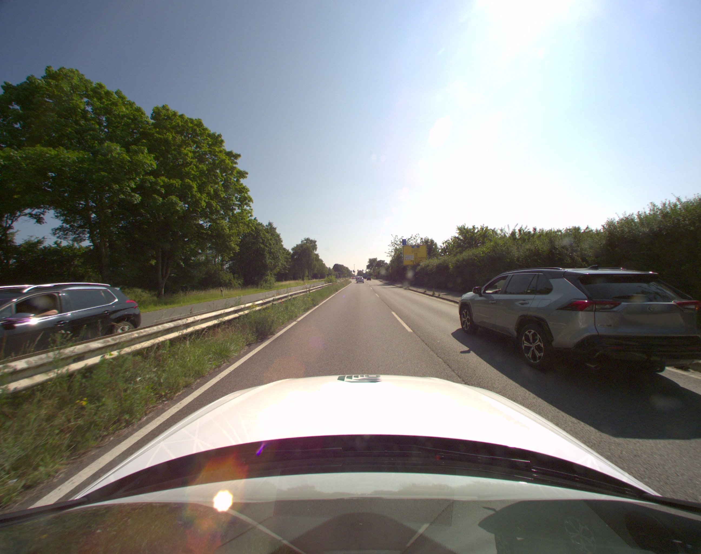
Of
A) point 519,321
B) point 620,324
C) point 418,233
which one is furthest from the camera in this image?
point 418,233

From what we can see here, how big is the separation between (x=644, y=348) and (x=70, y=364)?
634 centimetres

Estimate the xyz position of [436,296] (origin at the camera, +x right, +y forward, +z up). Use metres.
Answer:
(5.85, 18.86, -1.47)

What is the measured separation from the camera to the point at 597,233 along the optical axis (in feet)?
30.6

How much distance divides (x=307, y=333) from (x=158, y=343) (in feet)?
11.9

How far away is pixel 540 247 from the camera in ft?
39.2

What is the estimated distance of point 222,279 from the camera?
50.4 m

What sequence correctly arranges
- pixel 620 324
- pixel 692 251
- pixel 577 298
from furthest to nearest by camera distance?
pixel 692 251, pixel 577 298, pixel 620 324

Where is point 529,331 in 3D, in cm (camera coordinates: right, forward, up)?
(290, 436, -92)

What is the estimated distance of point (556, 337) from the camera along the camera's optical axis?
3.83 meters

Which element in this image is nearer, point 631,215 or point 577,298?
point 577,298

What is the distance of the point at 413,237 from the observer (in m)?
50.9

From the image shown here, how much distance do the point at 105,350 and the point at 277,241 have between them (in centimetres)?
4795

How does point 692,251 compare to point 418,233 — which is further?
point 418,233

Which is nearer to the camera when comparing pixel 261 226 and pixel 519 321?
pixel 519 321

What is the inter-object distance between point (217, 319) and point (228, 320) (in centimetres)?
39

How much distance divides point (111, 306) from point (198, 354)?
3441 mm

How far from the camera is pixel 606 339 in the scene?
3088 millimetres

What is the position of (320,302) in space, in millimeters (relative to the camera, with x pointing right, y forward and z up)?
(-1948, 14520, -1475)

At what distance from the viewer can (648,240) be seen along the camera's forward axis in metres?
7.48

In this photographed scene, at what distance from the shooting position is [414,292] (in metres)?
24.5

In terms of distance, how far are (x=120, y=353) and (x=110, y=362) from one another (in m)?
0.73

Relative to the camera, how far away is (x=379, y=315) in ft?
33.5
